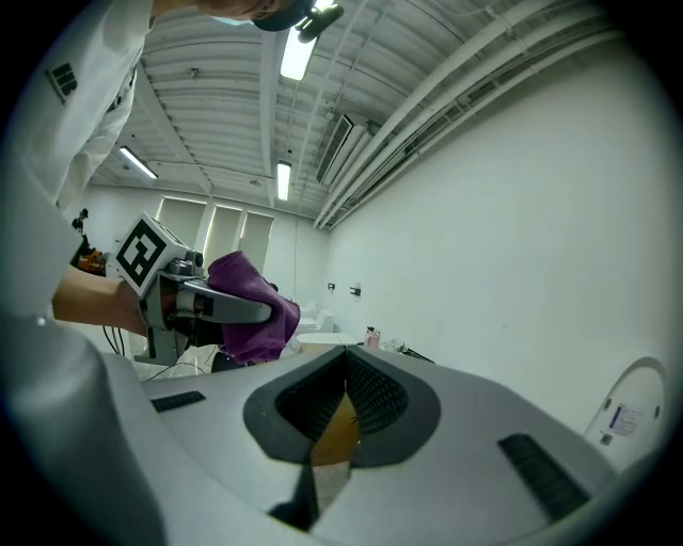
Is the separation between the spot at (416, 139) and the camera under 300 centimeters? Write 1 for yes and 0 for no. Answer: 1
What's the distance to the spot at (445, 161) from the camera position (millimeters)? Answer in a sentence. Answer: The depth of the spot at (445, 161) is 1109 millimeters.
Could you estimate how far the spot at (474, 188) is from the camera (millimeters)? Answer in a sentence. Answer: From the viewpoint of this photo, the spot at (474, 188) is 865 millimeters away.
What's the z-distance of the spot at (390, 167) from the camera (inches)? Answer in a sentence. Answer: Relative to the camera, the spot at (390, 167) sits at a depth of 69.1 inches.
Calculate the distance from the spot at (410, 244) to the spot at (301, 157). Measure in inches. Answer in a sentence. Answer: The spot at (410, 244) and the spot at (301, 157) are 70.1 inches apart.
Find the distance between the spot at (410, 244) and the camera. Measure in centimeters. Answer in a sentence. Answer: From the viewpoint of this photo, the spot at (410, 244) is 143.8 centimeters away.
